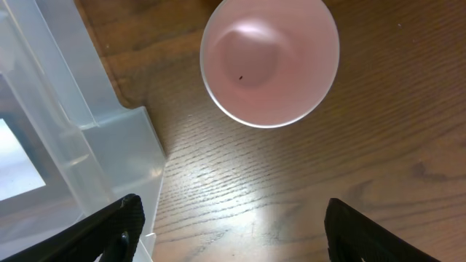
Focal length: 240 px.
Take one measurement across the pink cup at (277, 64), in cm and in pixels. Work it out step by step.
Physical size ≈ 7.4 cm
Edges: (201, 64), (337, 64)
Size in pixels = 337 - 201 = 136 px
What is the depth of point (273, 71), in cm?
21.2
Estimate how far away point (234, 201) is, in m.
0.247
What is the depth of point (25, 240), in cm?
24.6
